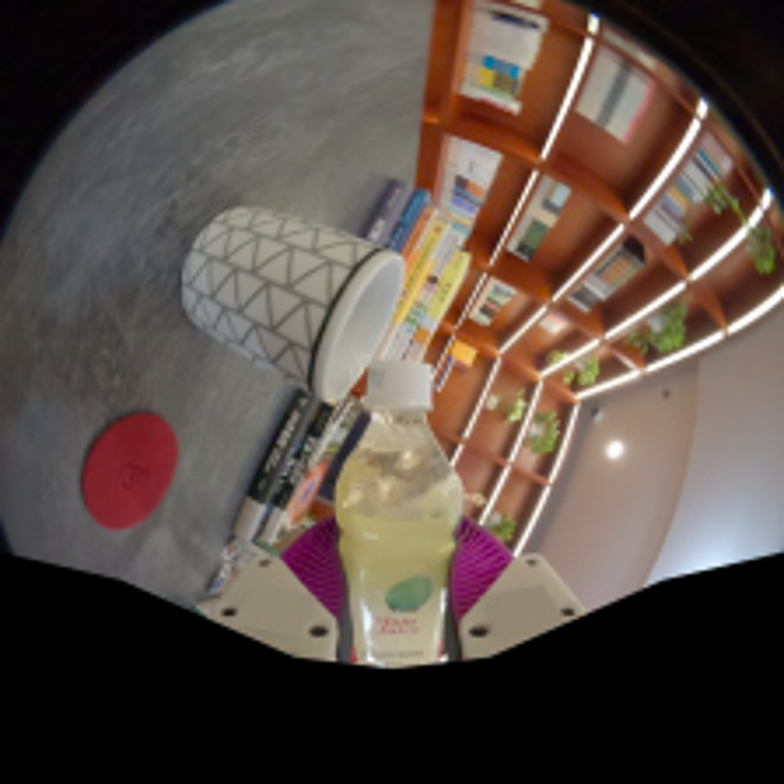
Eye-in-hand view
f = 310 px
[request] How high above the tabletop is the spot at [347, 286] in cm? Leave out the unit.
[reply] 9.0
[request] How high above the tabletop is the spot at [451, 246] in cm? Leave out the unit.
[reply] 8.4
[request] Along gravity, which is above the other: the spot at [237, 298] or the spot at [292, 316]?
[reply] spot at [292, 316]
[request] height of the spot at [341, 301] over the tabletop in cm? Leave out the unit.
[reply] 9.1
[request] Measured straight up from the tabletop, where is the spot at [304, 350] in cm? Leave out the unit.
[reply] 8.5
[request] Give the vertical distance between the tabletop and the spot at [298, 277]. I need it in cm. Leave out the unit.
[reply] 7.1
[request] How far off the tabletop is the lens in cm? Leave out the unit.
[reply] 13.0
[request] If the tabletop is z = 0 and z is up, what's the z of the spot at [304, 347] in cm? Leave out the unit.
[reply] 8.5
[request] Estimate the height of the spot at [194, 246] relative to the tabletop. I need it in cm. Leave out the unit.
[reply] 0.0
